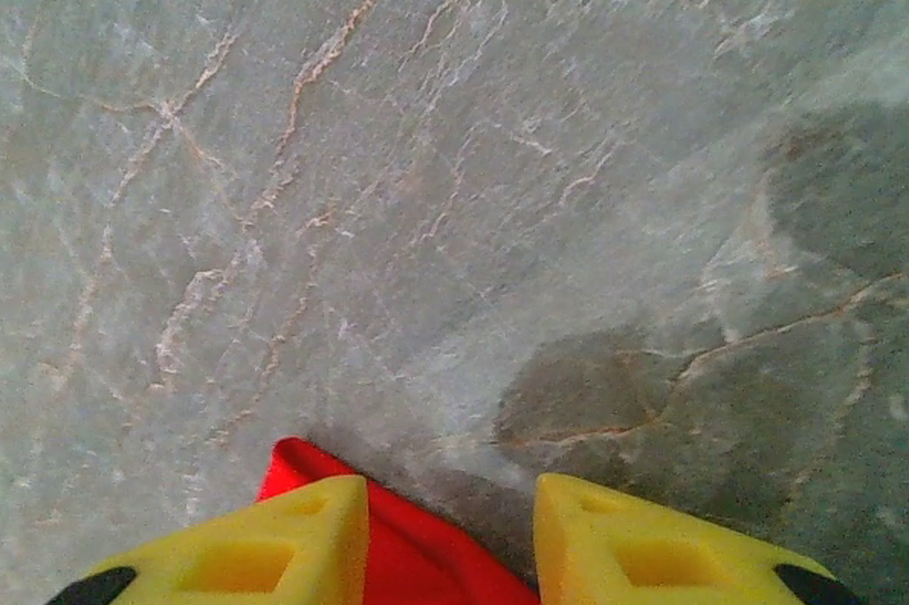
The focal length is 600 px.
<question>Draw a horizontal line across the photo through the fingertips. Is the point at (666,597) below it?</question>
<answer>yes</answer>
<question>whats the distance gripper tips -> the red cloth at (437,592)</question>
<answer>2.7 centimeters</answer>
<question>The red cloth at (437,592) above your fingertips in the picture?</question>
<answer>no</answer>
